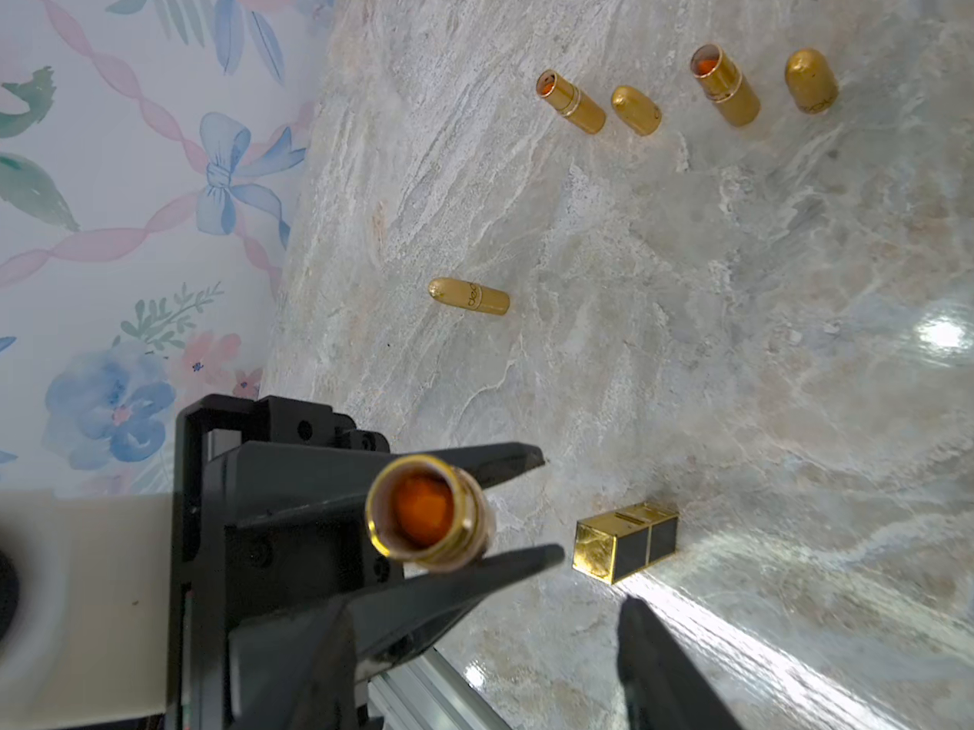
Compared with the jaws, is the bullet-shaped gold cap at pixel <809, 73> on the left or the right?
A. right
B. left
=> A
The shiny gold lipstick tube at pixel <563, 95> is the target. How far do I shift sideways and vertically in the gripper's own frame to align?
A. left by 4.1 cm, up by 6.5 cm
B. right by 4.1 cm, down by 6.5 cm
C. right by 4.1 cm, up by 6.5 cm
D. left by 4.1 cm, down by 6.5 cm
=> C
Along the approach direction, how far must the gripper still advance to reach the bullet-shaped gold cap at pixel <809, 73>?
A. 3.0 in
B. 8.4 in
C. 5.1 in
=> B
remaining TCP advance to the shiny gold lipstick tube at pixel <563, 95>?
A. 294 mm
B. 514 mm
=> A
